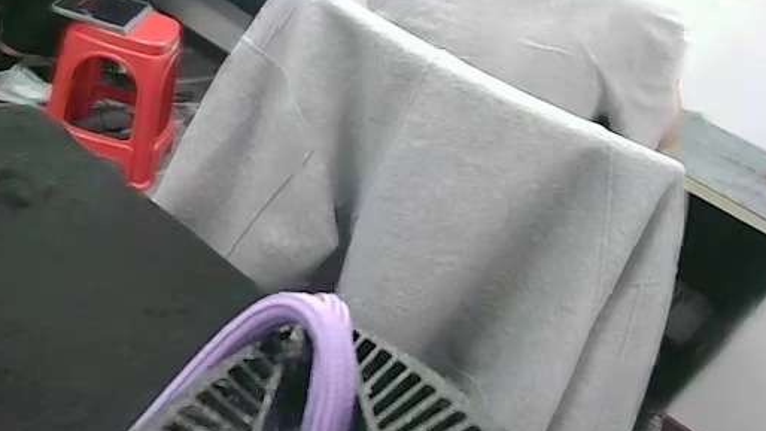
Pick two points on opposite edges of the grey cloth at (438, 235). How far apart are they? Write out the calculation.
Actual span ≈ 57.5 cm
Endpoints: (199, 114), (658, 346)
Span in pixels = sqrt((658 - 199)^2 + (346 - 114)^2) = 514 px
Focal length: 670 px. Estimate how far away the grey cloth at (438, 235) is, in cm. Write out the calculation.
Depth = focal length * actual span / span in pixels = 670 * 57.5 / 514 = 75.0 cm
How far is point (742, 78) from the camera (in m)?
1.617
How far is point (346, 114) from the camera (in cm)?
75.2
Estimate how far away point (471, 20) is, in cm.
88.0
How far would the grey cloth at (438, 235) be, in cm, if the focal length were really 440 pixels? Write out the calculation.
Depth = focal length * actual span / span in pixels = 440 * 57.5 / 514 = 49.2 cm
